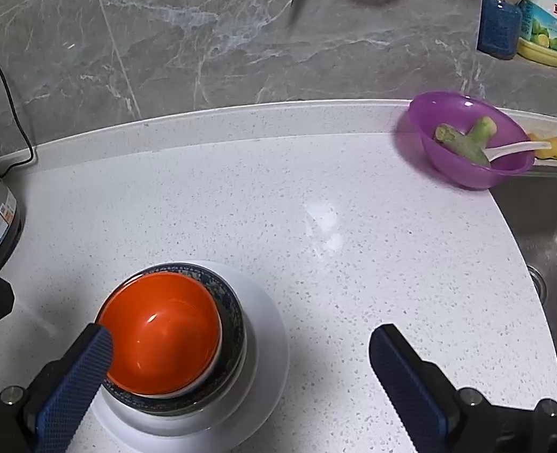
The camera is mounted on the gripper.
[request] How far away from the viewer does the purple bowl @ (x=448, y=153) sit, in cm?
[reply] 37.0
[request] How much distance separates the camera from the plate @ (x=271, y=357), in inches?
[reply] 11.6
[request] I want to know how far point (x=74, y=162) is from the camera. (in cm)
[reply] 53.9
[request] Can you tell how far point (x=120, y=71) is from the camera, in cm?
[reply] 42.8
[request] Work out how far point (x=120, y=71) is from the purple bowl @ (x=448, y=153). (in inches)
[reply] 19.0
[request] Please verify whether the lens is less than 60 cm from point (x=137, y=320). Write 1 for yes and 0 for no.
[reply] 1
